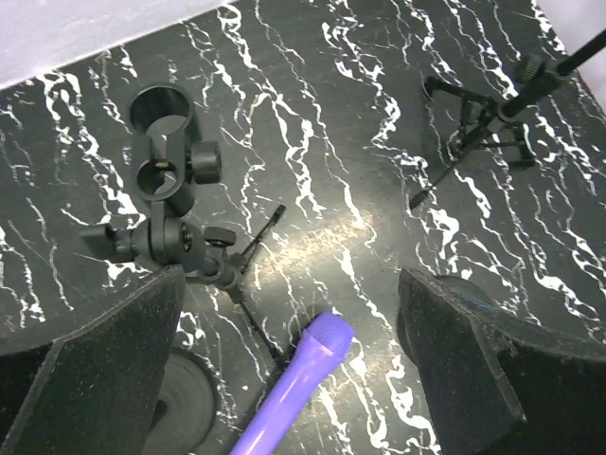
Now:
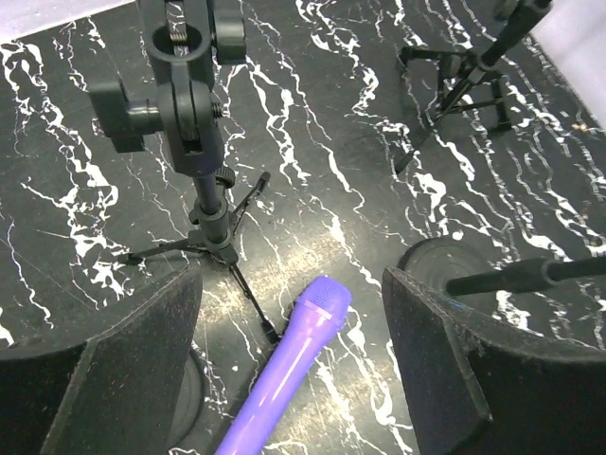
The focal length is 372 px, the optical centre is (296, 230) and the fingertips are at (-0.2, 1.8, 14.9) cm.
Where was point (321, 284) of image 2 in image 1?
[326, 321]
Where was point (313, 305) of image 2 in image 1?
[317, 342]
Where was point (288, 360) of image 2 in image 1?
[292, 387]
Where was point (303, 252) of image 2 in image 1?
[313, 284]
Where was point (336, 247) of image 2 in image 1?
[345, 280]
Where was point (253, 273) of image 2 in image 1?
[265, 302]
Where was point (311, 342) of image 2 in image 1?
[313, 375]
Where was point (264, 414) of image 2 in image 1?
[269, 432]
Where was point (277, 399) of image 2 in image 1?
[281, 420]
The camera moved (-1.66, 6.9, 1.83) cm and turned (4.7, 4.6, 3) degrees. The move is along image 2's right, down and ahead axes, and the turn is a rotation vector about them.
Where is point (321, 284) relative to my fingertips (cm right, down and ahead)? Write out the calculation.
In image 1: (326, 321)
Lens distortion: small
With the camera's turn undone = (326, 321) rotated by (-4.7, -4.6, -3) degrees = (302, 353)
Parallax in y = 353 - 284 = 69 px
Pixels from centre = 353 - 230 = 123 px
Depth = (focal length · move down - pixels from centre · move ahead) / parallax = (372 · 6.9 - 123 · 1.83) / 69 = (2566.8 - 225.09) / 69 = 2341.71 / 69 = 33.9 cm
Right of the camera = (x - centre x) · depth / focal length = (321 - 296) · 33.9 / 372 = 2.3 cm
Down from the camera = (y - centre y) · depth / focal length = (284 - 230) · 33.9 / 372 = 4.9 cm
Offset = (right, down, depth) - fingertips = (2.3, 4.9, 33.9) - (-0.2, 1.8, 14.9) = (2.5, 3.1, 19.0) cm
Between the fingers? no
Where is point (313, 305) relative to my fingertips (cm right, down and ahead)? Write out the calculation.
In image 1: (317, 342)
Lens distortion: small
With the camera's turn undone = (317, 342) rotated by (-4.7, -4.6, -3) degrees = (294, 375)
Parallax in y = 375 - 305 = 70 px
Pixels from centre = 375 - 230 = 145 px
Depth = (focal length · move down - pixels from centre · move ahead) / parallax = (372 · 6.9 - 145 · 1.83) / 70 = (2566.8 - 265.35) / 70 = 2301.45 / 70 = 32.9 cm
Right of the camera = (x - centre x) · depth / focal length = (313 - 296) · 32.9 / 372 = 1.5 cm
Down from the camera = (y - centre y) · depth / focal length = (305 - 230) · 32.9 / 372 = 6.6 cm
Offset = (right, down, depth) - fingertips = (1.5, 6.6, 32.9) - (-0.2, 1.8, 14.9) = (1.7, 4.8, 18.0) cm
Between the fingers? no
